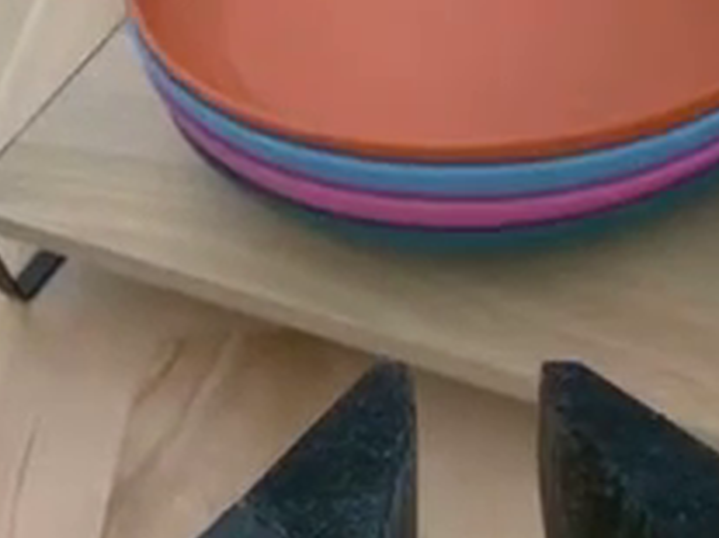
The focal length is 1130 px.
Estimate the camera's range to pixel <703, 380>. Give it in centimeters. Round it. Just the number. 27
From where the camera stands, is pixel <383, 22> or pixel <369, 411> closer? pixel <369, 411>
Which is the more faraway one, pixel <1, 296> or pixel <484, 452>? pixel <1, 296>
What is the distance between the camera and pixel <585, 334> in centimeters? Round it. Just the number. 28
